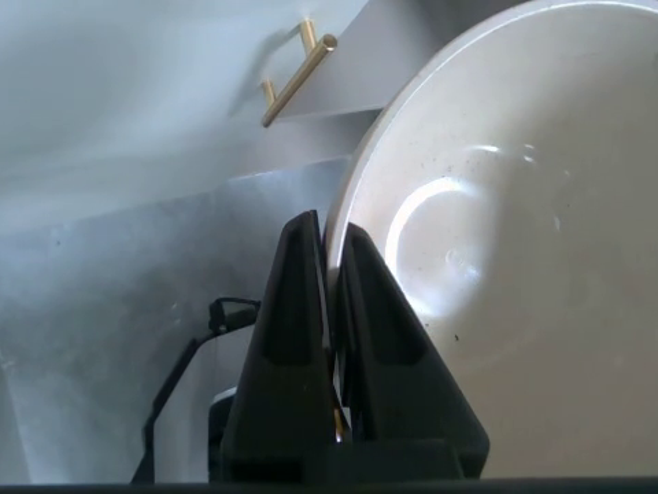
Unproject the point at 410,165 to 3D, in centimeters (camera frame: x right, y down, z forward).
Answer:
(2.7, -2.7, 15.1)

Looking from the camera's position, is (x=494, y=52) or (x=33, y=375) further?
(x=33, y=375)

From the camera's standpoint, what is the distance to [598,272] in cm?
17.3

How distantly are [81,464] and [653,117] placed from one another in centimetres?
96.4

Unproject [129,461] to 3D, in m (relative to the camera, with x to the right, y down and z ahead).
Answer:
(-0.388, 0.417, 0.833)

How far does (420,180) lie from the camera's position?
0.161 meters

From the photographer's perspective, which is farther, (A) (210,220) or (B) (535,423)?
(A) (210,220)

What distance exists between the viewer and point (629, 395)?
6.31 inches

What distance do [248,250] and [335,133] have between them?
0.979ft

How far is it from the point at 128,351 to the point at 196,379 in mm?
275

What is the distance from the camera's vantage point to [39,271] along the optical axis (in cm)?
75.5

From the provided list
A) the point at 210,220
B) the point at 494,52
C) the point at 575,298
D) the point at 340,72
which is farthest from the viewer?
the point at 210,220

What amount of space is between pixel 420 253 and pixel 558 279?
0.179 ft

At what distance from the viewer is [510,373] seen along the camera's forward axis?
6.65 inches

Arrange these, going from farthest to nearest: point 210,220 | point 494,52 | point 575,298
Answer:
1. point 210,220
2. point 575,298
3. point 494,52

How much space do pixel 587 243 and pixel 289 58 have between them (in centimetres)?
28.6

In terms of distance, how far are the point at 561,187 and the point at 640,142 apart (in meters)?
0.027

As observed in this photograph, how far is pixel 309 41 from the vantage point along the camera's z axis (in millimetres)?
325

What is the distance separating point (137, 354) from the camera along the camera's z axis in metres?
0.834

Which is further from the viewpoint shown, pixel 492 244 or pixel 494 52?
pixel 492 244

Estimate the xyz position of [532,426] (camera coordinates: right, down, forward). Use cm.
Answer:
(7.0, 6.2, 15.9)

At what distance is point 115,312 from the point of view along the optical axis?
0.815 metres

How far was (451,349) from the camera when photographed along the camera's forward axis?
0.552 feet
